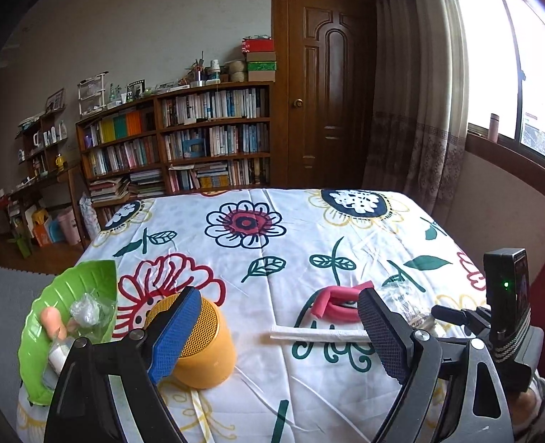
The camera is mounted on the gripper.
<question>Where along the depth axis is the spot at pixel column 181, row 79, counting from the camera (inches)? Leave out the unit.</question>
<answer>50.1</answer>
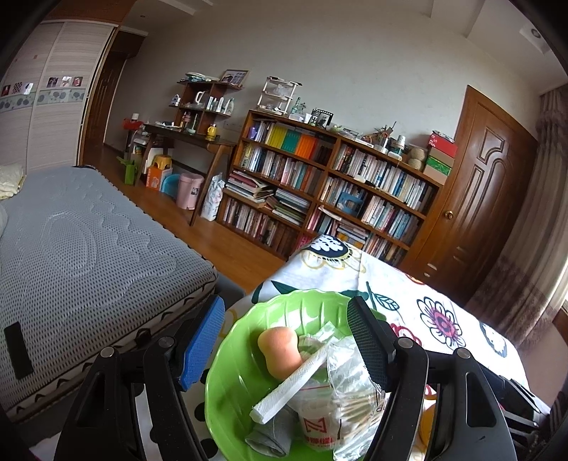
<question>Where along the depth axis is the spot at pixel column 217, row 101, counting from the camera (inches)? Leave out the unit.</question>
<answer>67.8</answer>
